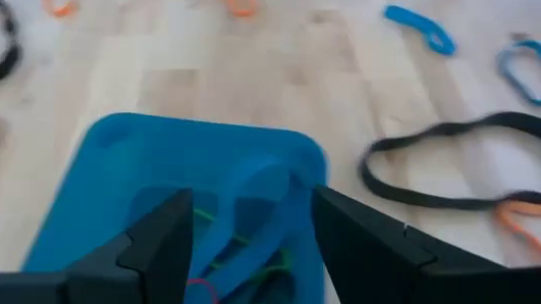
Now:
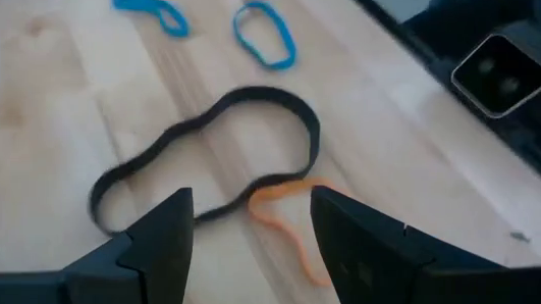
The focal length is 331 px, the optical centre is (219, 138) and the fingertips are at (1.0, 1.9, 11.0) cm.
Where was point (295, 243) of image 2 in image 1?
out of view
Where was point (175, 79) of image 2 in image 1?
[435, 88]
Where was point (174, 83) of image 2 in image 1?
[434, 91]
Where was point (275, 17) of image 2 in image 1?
out of view
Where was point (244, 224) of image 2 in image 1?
[489, 224]
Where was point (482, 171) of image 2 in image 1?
out of view
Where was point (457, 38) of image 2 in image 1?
out of view
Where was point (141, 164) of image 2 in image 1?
[401, 145]
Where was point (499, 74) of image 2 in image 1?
out of view
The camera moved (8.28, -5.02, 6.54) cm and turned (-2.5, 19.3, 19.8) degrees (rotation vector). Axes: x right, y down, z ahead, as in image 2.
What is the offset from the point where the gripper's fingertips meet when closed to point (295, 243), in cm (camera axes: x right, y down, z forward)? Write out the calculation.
In image 1: out of view, so can't triangulate
Depth by eye ≈ 17.4 cm
Right of the camera = (x - centre x) * depth / focal length = (295 - 219) * 17.4 / 331 = 4.0 cm
Down from the camera = (y - centre y) * depth / focal length = (243 - 138) * 17.4 / 331 = 5.5 cm
From the fingertips = (right, down, depth) - fingertips = (4.0, 5.5, 17.4) - (1.0, 1.9, 11.0) = (3.0, 3.6, 6.4) cm
Between the fingers? no
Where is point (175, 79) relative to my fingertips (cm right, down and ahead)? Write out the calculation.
In image 1: (435, 88)
Lens distortion: small
With the camera's turn undone = (435, 88) rotated by (2.5, -19.3, -19.8) degrees = (277, 36)
Shift in x = 277 - 175 = 102 px
Pixels from centre = 277 - 219 = 58 px
Depth = (focal length * move right - pixels from centre * move ahead) / shift = (331 * 8.28 - 58 * 6.54) / 102 = (2740.68 - 379.32) / 102 = 2361.36 / 102 = 23.2 cm
Right of the camera = (x - centre x) * depth / focal length = (175 - 219) * 23.2 / 331 = -3.1 cm
Down from the camera = (y - centre y) * depth / focal length = (79 - 138) * 23.2 / 331 = -4.1 cm
From the fingertips = (right, down, depth) - fingertips = (-3.1, -4.1, 23.2) - (1.0, 1.9, 11.0) = (-4.1, -6.0, 12.2) cm
Between the fingers? no
